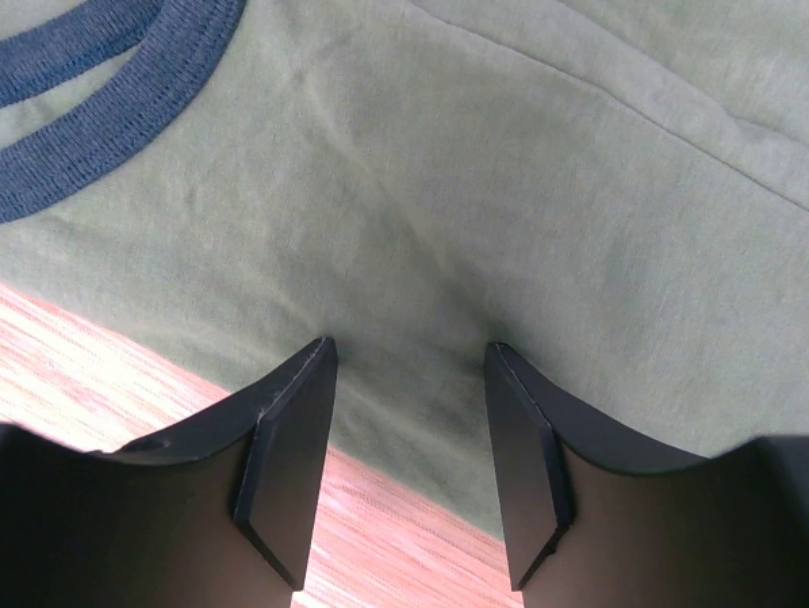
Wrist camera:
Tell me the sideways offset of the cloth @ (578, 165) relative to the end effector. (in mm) 46 mm to the right
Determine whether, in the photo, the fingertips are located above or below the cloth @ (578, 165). below
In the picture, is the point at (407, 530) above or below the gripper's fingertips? below
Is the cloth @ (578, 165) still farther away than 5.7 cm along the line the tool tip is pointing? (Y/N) N
